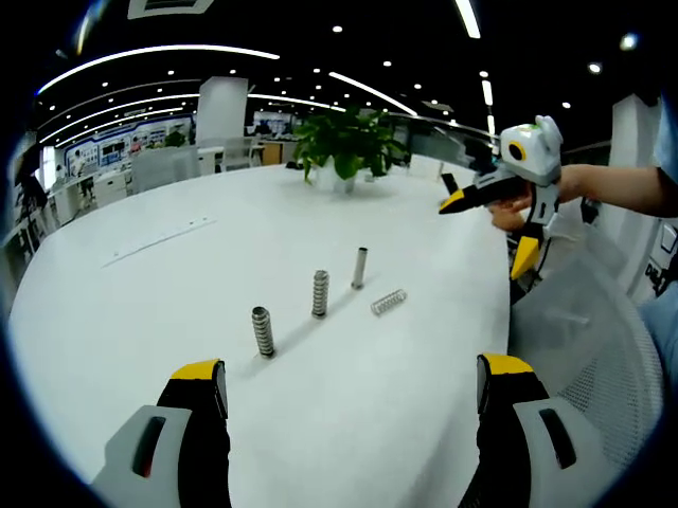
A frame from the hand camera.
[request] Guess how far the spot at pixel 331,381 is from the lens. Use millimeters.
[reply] 182 millimeters, roughly.
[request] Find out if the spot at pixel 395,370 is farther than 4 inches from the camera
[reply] yep
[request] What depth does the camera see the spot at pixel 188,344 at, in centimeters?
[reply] I'd say 17.9 centimeters.
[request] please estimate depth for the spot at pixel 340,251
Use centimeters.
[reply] Roughly 39.0 centimeters.
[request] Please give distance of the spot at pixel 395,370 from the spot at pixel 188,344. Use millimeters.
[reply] roughly 217 millimeters
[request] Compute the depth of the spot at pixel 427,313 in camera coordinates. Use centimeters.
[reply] 27.6 centimeters, roughly.
